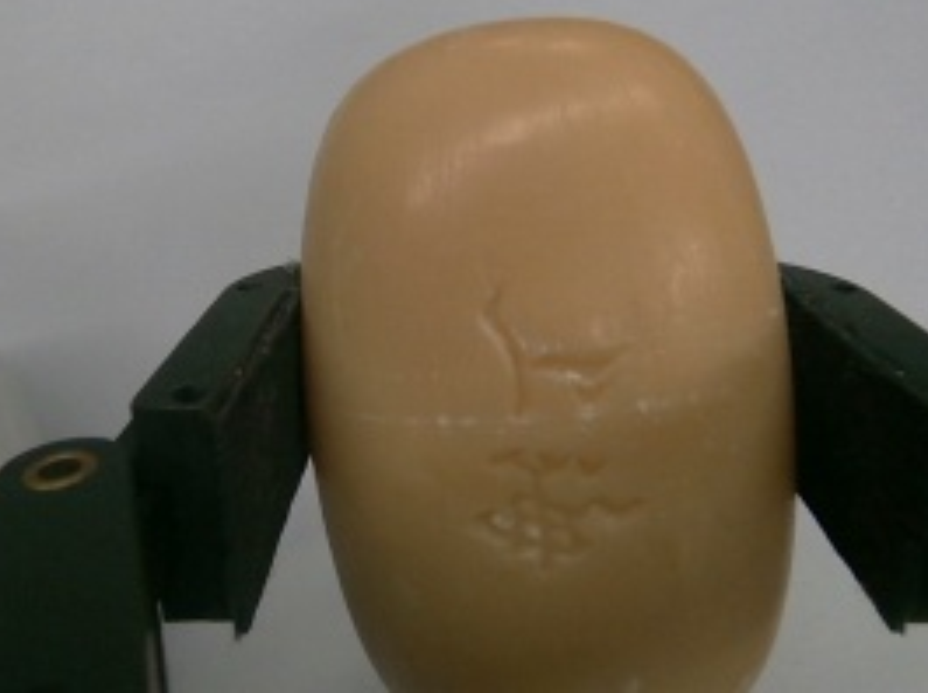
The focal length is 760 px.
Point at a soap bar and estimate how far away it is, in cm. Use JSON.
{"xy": [544, 316], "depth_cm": 7.6}
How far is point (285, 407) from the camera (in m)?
0.08
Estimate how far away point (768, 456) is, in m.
0.08
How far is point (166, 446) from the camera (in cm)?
6.6
